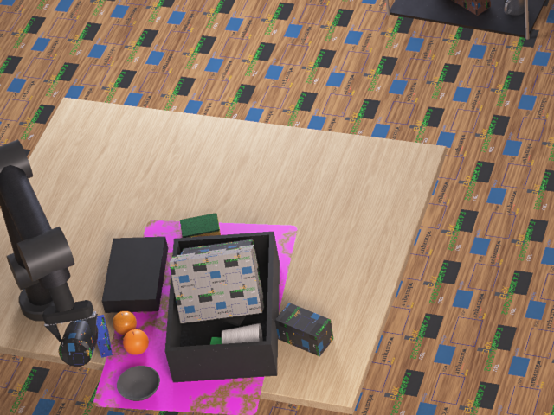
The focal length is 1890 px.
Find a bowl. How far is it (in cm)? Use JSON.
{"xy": [138, 383], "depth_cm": 467.6}
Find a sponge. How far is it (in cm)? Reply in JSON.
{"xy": [200, 226], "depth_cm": 498.5}
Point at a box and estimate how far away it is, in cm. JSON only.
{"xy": [304, 329], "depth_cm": 463.7}
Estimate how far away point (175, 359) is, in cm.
460.4
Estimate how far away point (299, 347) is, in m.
4.696
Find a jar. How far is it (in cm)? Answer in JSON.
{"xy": [78, 343], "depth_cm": 434.3}
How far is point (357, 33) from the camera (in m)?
6.474
